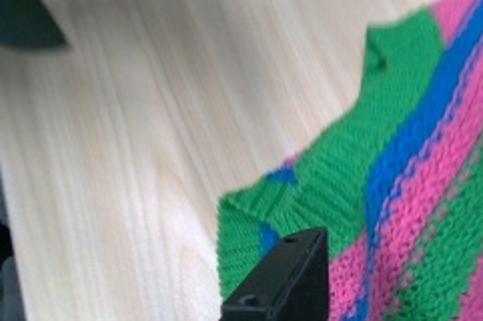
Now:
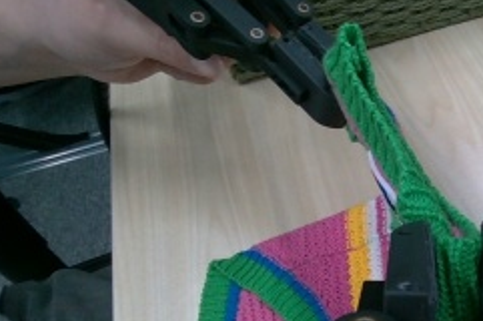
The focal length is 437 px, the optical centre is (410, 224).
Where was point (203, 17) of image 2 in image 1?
out of view
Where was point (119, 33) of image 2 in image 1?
out of view
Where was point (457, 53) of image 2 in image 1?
out of view
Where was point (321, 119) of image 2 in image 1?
moved
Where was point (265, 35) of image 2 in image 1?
out of view
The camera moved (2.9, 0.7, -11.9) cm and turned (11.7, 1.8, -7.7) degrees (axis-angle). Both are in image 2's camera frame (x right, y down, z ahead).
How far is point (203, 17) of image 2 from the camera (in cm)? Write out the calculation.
Match in image 1: out of view, so can't triangulate
Depth by eye ~ 18.0 cm
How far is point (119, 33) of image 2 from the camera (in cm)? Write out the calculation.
Match in image 1: out of view, so can't triangulate
Depth by eye ~ 20.6 cm
